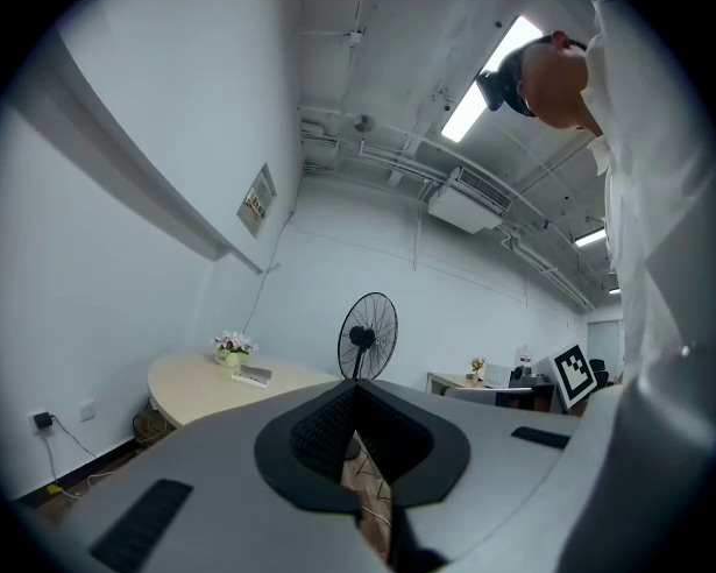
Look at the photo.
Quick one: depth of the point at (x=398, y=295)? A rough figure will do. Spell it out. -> Two hundred sixteen centimetres.
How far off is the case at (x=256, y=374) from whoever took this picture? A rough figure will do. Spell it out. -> Sixty-seven centimetres.
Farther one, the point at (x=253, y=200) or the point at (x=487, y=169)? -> The point at (x=487, y=169).
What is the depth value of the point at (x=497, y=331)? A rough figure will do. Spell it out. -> Two hundred thirty-eight centimetres.
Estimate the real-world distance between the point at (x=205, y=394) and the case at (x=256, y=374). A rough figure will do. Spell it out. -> Twenty-seven centimetres.
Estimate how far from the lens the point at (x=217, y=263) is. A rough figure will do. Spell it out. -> One hundred fourteen centimetres.
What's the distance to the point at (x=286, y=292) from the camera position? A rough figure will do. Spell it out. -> One hundred ninety-two centimetres.
